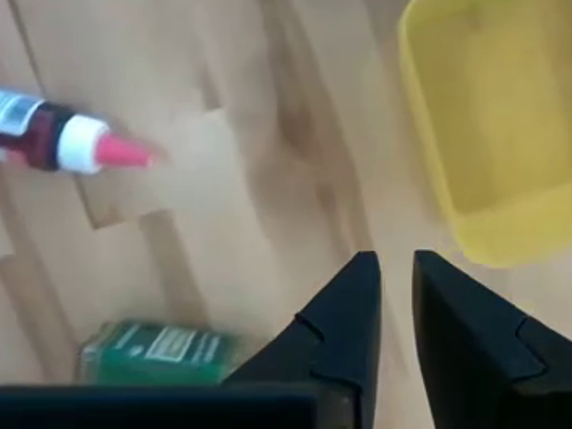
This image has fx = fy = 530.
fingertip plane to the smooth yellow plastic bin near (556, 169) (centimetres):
19.0
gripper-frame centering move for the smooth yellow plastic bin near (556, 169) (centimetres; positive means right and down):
(10.3, 3.8)
